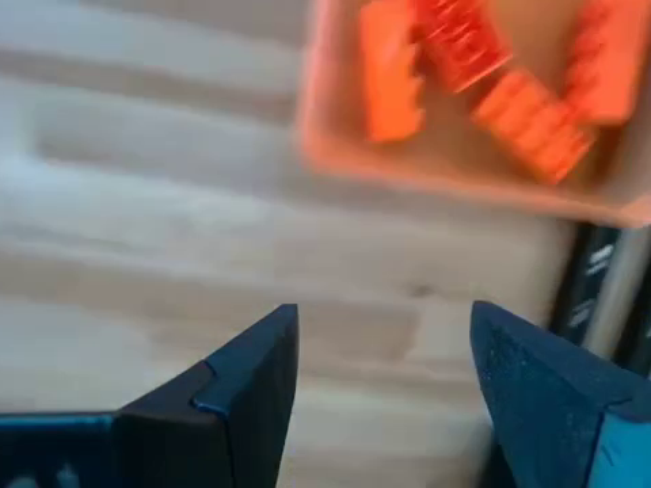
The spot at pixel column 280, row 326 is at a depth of 9 cm.
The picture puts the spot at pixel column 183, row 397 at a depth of 6 cm.
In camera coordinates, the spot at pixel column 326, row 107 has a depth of 26 cm.
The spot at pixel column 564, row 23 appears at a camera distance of 24 cm.
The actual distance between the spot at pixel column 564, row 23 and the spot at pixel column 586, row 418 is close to 26 cm.
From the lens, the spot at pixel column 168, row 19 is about 24 cm away.
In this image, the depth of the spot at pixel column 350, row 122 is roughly 26 cm.
